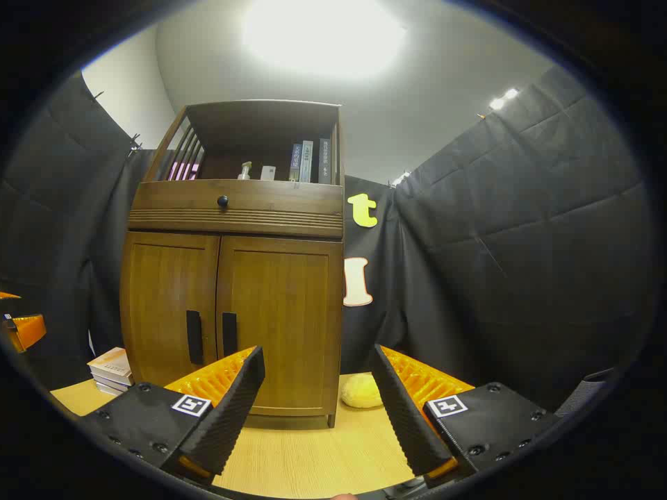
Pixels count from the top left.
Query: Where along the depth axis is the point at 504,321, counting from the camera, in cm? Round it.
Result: ~62 cm
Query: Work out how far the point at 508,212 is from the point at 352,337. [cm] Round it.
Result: ~111 cm
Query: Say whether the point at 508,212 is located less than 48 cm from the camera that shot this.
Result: no
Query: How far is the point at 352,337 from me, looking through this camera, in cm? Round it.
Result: ~124 cm
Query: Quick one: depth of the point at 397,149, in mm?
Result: ~1695 mm
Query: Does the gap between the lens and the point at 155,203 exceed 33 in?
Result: no
